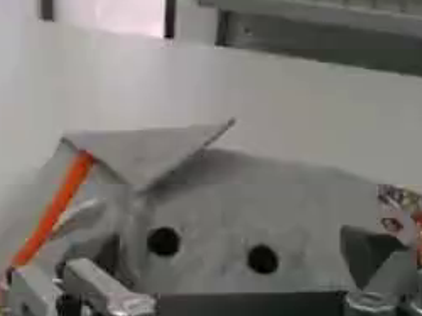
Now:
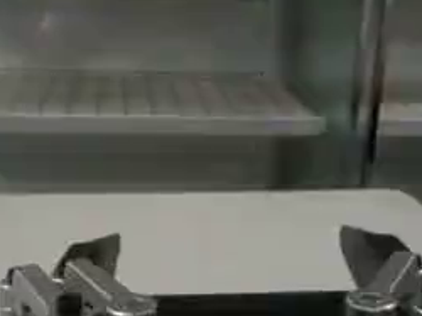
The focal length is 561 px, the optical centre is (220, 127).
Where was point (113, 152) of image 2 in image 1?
[396, 62]
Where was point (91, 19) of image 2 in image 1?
out of view
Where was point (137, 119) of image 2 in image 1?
out of view
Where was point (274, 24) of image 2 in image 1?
out of view
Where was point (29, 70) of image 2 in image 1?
out of view
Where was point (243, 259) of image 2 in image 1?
out of view
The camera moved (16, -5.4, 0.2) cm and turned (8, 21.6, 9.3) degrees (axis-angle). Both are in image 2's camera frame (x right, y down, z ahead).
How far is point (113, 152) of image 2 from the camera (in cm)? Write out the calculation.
Match in image 1: (396, 62)
Lens distortion: small
Without the rotation = (396, 62) rotated by (-8, -21.6, -9.3) degrees = (173, 133)
Shift in x = 173 - 113 = 60 px
Pixels from centre = 173 - 220 = -47 px
Depth = (focal length * move right - pixels from centre * move ahead) / shift = (561 * 16 - (-47) * 0.2) / 60 = (8976 - (-9.4)) / 60 = 8985.4 / 60 = 149.8 cm
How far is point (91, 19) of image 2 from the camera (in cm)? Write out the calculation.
Match in image 1: out of view, so can't triangulate
Depth ~ 142.8 cm
